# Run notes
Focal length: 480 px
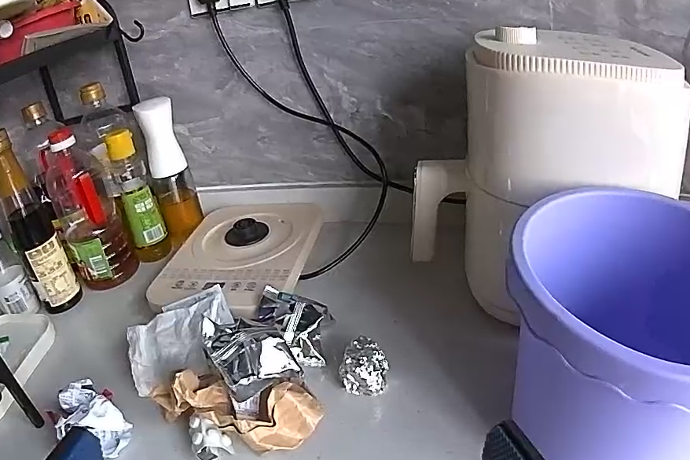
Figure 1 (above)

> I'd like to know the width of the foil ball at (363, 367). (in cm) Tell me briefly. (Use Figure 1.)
Just about 4.2 cm.
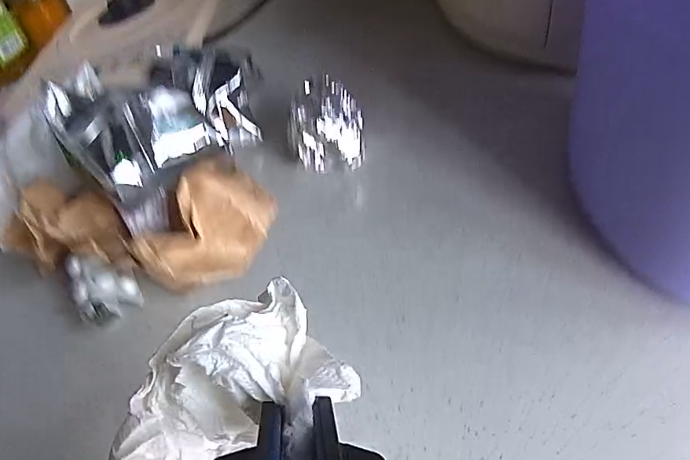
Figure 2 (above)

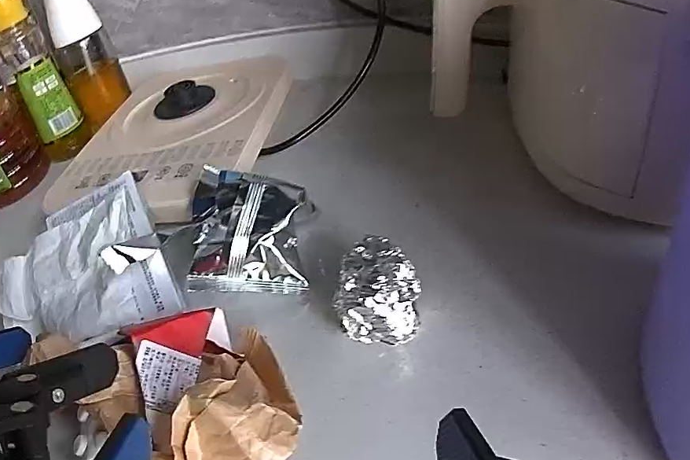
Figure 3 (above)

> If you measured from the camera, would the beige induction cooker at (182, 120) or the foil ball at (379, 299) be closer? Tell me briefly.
The foil ball, I think.
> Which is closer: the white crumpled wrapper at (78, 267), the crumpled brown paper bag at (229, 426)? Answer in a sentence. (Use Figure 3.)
The nearer one is the crumpled brown paper bag.
